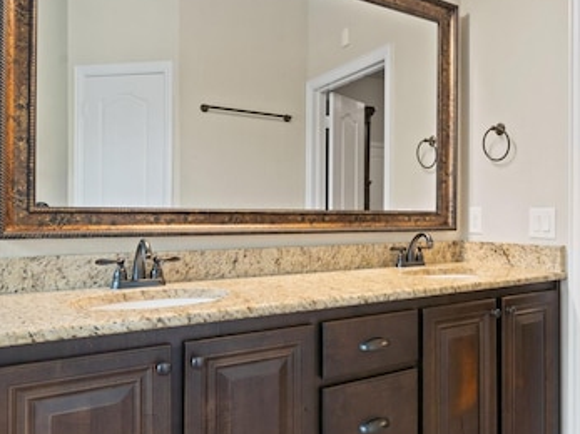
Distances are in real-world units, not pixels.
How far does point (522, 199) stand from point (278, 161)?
1.07 metres

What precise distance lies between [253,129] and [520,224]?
1211 mm

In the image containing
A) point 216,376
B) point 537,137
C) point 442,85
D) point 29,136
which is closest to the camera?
point 216,376

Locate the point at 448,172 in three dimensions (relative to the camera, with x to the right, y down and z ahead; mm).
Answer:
(784, -218, 2367)

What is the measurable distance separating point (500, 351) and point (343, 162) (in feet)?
3.37

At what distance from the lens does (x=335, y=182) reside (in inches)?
85.5

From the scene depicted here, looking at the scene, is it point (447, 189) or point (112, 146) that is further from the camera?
point (447, 189)

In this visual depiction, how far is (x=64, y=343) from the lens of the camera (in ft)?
3.87

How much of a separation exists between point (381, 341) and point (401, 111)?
1244mm

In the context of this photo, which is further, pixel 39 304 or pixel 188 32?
pixel 188 32

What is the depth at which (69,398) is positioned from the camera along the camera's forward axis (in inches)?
46.6

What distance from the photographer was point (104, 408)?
3.96 ft

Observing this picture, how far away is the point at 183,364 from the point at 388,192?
4.38ft

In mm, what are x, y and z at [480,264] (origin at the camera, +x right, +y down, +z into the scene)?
(902, 225, 2246)

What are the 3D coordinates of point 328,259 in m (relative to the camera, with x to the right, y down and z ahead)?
(0.17, 0.18, 2.11)

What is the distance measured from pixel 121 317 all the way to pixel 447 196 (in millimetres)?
1652

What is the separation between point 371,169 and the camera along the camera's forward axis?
7.47 feet

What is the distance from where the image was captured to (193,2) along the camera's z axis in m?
1.92

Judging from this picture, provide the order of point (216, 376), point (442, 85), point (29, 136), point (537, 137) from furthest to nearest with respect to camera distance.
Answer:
point (442, 85), point (537, 137), point (29, 136), point (216, 376)

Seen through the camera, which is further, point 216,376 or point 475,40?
point 475,40

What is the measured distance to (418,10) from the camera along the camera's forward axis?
2326 mm

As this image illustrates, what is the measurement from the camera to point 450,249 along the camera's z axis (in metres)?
2.37

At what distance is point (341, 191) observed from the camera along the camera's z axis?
2184 mm
